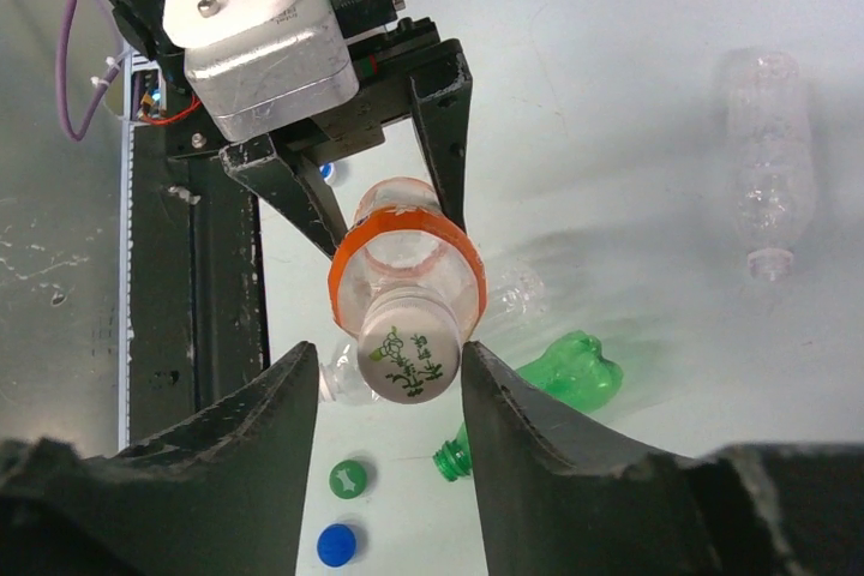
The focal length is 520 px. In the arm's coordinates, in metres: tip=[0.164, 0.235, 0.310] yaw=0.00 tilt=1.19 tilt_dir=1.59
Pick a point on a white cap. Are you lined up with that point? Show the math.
White cap: pixel (409, 339)
Spot straight below the gripper: (388, 350)
Gap right in the image: about 0.006 m
Gap up in the image: about 0.002 m
Image right, in the arm's axes = (cos(yaw), sin(yaw)) = (cos(0.00), sin(0.00)) = (1.000, 0.000)
Image up, in the arm's axes = (-sin(yaw), cos(yaw)) = (0.000, 1.000)
Move = gap right * image right + gap up * image up = 0.006 * (1.000, 0.000) + 0.002 * (0.000, 1.000) = (0.006, 0.002) m
Goal = tip + move = (0.164, 0.235) + (0.006, 0.002) = (0.170, 0.237) m
Length of the move = sqrt(0.006^2 + 0.002^2) = 0.006 m
Lined up (within 0.02 m)? 0.006 < 0.02, so yes
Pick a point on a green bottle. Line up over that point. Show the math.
Green bottle: pixel (571, 372)
Spot straight below the gripper: (388, 350)
Gap right in the image: about 0.126 m
Gap up in the image: about 0.030 m, after correcting for the viewing angle (in raw pixels, the point is below the landing spot)
Image right, in the arm's axes = (cos(yaw), sin(yaw)) = (cos(0.00), sin(0.00)) = (1.000, 0.000)
Image up, in the arm's axes = (-sin(yaw), cos(yaw)) = (0.000, 1.000)
Move = gap right * image right + gap up * image up = 0.126 * (1.000, 0.000) + 0.030 * (0.000, 1.000) = (0.126, 0.030) m
Goal = tip + move = (0.164, 0.235) + (0.126, 0.030) = (0.290, 0.265) m
Length of the move = sqrt(0.126^2 + 0.030^2) = 0.130 m
Lined up before the move (within 0.02 m)? 0.130 >= 0.02, so no
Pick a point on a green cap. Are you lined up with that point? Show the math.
Green cap: pixel (349, 477)
Spot straight below the gripper: (388, 350)
Gap right in the image: about -0.046 m
Gap up in the image: about -0.046 m
Image right, in the arm's axes = (cos(yaw), sin(yaw)) = (cos(0.00), sin(0.00)) = (1.000, 0.000)
Image up, in the arm's axes = (-sin(yaw), cos(yaw)) = (0.000, 1.000)
Move = gap right * image right + gap up * image up = -0.046 * (1.000, 0.000) + (-0.046) * (0.000, 1.000) = (-0.046, -0.046) m
Goal = tip + move = (0.164, 0.235) + (-0.046, -0.046) = (0.118, 0.189) m
Length of the move = sqrt((-0.046)^2 + (-0.046)^2) = 0.065 m
Lined up (within 0.02 m)? 0.065 >= 0.02, so no
